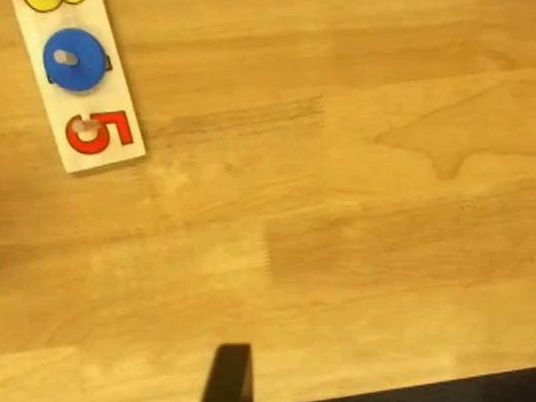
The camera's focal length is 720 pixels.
Q: How wide does the blue disc at (71, 43) measure? Roughly is fine.
A: About 39 mm across.
Q: I'd like the distance from the camera to the blue disc at (71, 43). Roughly is fine.
A: It's roughly 459 mm from the lens.
